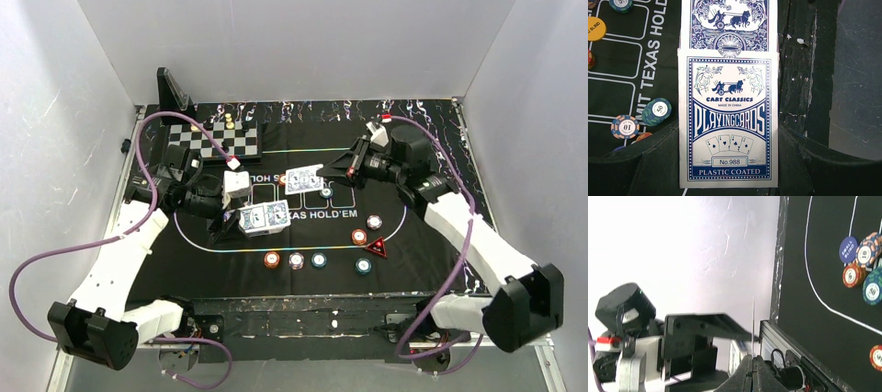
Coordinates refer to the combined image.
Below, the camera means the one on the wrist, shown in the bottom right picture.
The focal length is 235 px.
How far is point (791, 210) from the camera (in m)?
0.620
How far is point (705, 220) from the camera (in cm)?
68.2
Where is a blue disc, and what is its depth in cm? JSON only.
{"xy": [848, 250], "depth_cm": 43.1}
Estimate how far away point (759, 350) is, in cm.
93.6
